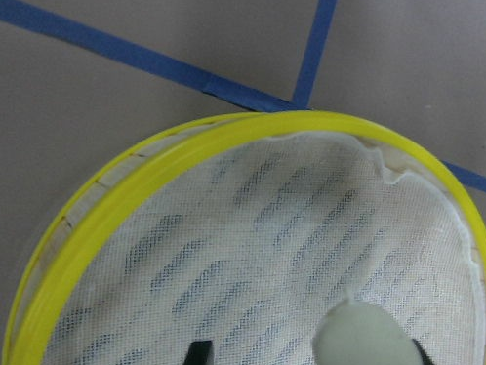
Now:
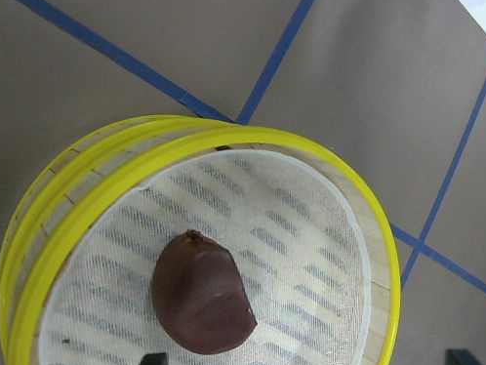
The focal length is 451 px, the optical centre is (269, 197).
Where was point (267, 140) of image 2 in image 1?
moved
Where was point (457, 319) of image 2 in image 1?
out of view
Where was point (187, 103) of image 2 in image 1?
[217, 91]
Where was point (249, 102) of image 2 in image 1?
[305, 69]
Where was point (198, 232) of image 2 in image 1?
moved
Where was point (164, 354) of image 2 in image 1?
on the gripper
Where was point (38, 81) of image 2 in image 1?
out of view
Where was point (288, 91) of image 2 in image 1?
[355, 39]
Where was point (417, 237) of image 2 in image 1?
out of view
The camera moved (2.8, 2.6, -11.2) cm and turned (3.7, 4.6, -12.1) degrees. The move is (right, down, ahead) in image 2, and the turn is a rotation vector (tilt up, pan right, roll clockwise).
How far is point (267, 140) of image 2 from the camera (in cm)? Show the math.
In image 1: it moved, so can't triangulate
Depth by eye ≈ 23.2 cm
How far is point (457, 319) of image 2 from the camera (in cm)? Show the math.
In image 1: out of view, so can't triangulate
Depth by eye ≈ 52.4 cm
